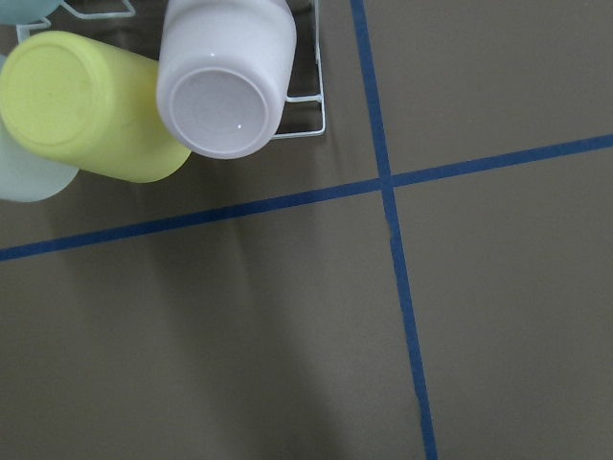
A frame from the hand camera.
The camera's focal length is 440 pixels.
Check whether the distance from the camera to pixel (471, 255) is below 700 mm.
=> yes
Check whether the distance from the camera to pixel (132, 333) is below 500 mm.
=> yes
Check whether the distance from the camera to pixel (342, 111) is below 700 mm.
=> yes
Check whether the distance from the camera to pixel (447, 367) is below 300 mm.
=> no
Check whether the distance from the camera to pixel (373, 366) is below 580 mm.
=> yes
Check whether the distance from the camera to pixel (96, 270) is below 600 mm.
=> yes
